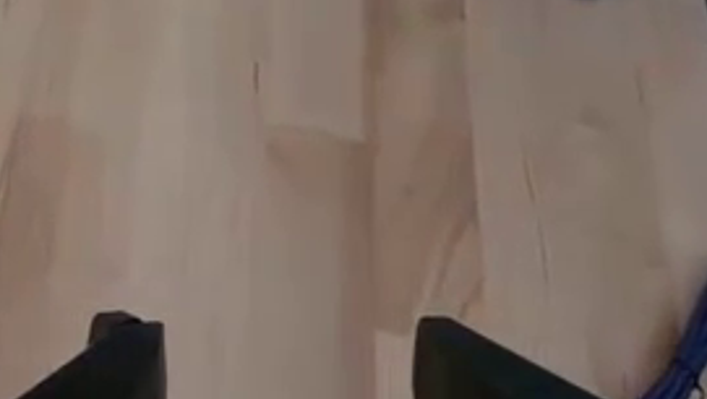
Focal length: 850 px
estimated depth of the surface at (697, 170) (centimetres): 42.6
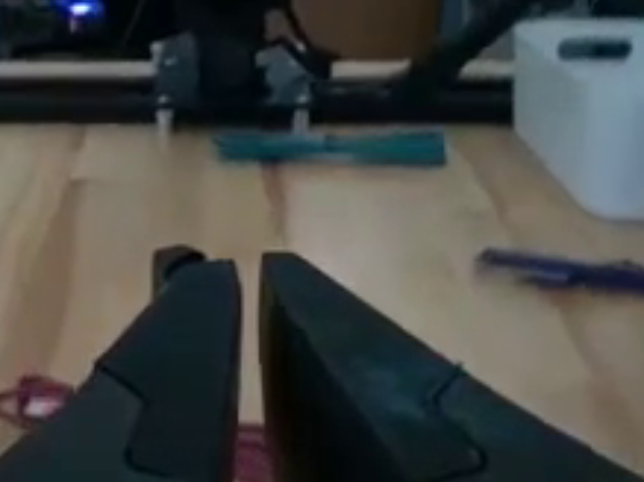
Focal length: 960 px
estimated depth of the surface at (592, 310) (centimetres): 52.0
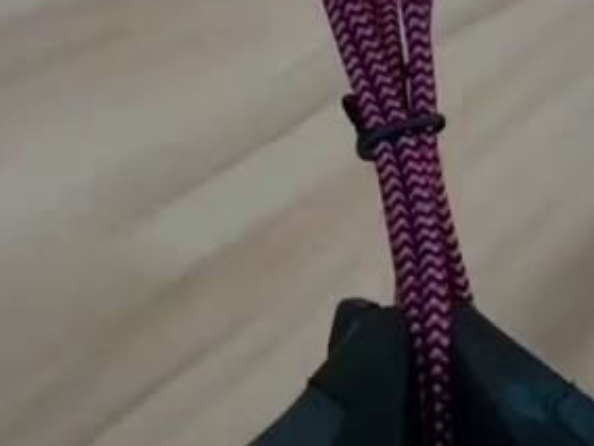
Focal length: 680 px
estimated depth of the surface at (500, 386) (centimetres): 7.4
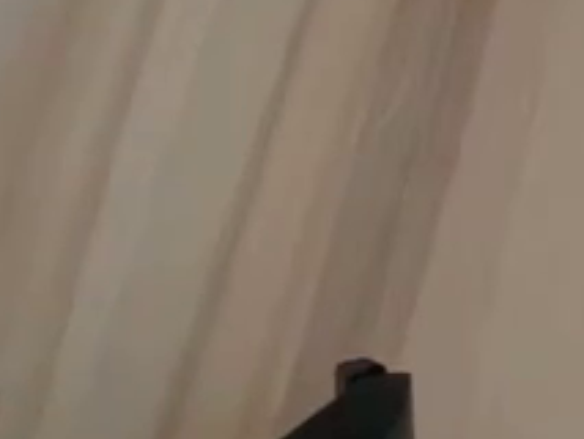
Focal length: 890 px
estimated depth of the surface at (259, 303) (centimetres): 23.3
